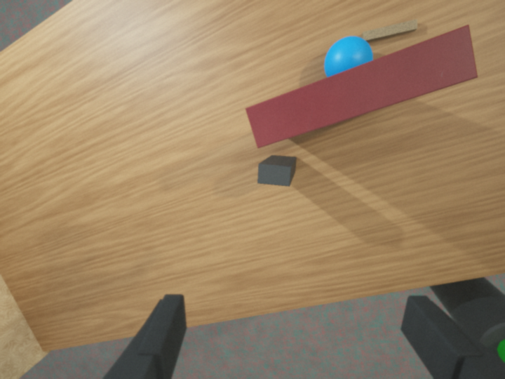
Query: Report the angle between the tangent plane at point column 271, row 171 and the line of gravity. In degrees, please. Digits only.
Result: 90
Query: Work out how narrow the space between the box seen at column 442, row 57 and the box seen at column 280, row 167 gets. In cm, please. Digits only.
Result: 2.7
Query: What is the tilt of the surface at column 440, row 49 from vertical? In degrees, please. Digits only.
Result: 90
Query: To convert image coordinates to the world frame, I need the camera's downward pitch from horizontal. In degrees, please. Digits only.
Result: 71
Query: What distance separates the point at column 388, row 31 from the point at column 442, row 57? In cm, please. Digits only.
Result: 21.7
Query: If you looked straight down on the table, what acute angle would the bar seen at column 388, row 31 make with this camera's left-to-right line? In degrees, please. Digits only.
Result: 9
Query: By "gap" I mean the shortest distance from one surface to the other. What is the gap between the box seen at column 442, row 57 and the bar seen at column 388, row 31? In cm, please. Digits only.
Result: 5.5
